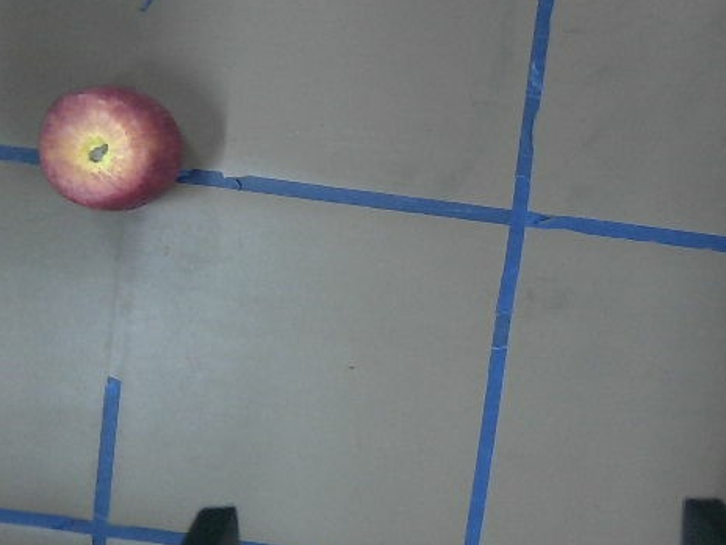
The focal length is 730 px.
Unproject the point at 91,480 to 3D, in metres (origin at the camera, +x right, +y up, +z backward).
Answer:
(-0.180, -0.137, -0.496)

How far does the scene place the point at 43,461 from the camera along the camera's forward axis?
0.497m

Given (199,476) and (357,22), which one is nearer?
(357,22)

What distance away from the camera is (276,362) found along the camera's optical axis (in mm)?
479

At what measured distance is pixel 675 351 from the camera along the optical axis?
46.1 cm

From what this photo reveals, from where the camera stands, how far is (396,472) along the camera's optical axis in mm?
482

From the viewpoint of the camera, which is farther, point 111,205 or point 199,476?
point 199,476

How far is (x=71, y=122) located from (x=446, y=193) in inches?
8.76

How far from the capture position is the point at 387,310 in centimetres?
47.1

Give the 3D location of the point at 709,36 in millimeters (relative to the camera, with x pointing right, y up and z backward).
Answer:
(216, 147, -440)

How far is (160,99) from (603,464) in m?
0.370

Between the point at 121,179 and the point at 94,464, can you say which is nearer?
the point at 121,179

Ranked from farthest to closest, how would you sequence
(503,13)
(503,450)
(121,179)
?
(503,450), (503,13), (121,179)

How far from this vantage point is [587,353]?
0.465 m

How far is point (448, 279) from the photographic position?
0.466m

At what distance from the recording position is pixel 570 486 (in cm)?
47.5

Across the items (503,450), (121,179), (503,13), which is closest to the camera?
(121,179)

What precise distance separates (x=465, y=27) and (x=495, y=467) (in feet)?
0.930

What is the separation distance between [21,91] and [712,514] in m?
0.471

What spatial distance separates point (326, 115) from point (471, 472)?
0.820 feet

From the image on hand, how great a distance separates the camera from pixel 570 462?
473mm

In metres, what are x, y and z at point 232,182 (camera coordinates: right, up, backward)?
(-0.083, 0.058, -0.469)

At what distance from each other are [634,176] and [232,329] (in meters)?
0.276
